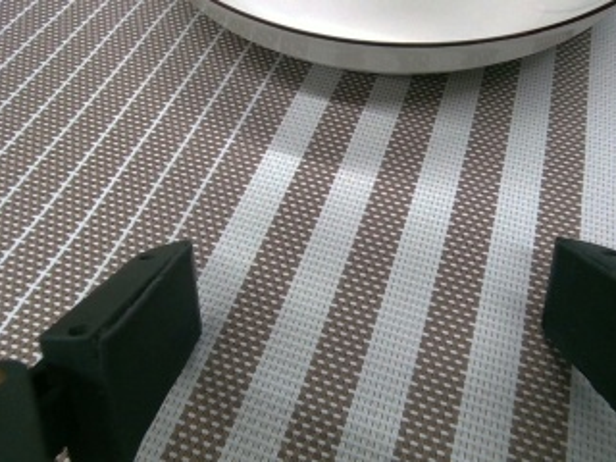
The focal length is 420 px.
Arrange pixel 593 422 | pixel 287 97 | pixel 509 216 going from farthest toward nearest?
1. pixel 287 97
2. pixel 509 216
3. pixel 593 422

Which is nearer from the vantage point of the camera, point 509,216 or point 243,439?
point 243,439

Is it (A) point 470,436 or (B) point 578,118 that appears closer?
(A) point 470,436

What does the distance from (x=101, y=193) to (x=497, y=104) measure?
12.4 centimetres

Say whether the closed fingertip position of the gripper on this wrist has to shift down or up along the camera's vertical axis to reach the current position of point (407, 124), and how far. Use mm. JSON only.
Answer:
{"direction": "up", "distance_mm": 40}

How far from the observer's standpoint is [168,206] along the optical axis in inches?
4.67

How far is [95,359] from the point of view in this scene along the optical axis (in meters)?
0.06

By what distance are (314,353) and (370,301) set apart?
18 millimetres

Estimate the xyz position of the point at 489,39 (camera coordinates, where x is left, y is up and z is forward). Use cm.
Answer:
(-4.5, 4.7, 10.0)

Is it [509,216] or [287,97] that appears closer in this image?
[509,216]

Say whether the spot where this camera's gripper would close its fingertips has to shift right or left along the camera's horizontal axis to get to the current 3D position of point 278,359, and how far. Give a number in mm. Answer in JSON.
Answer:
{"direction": "left", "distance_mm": 23}

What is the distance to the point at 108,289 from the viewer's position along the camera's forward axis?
6.8 cm

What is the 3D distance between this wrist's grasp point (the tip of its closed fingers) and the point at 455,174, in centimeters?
3.5

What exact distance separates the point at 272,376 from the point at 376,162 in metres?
0.07

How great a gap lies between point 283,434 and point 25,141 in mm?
116

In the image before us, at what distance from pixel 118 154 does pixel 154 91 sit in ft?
0.09

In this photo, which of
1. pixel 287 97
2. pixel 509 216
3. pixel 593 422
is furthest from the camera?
pixel 287 97

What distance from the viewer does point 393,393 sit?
3.59 inches

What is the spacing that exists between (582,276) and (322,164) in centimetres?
7.3

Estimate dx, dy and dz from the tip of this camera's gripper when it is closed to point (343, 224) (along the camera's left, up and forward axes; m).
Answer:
(0.007, 0.008, 0.001)

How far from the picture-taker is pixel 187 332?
3.28 inches

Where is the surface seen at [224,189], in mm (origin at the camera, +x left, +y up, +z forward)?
(23, 12, 121)

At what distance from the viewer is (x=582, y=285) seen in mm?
72

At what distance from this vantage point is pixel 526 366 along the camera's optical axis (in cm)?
9.2

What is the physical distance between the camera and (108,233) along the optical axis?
0.12m

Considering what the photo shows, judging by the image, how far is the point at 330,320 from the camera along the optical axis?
10.0 centimetres

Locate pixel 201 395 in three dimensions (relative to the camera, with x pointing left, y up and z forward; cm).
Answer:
(2.3, -3.6, 9.4)
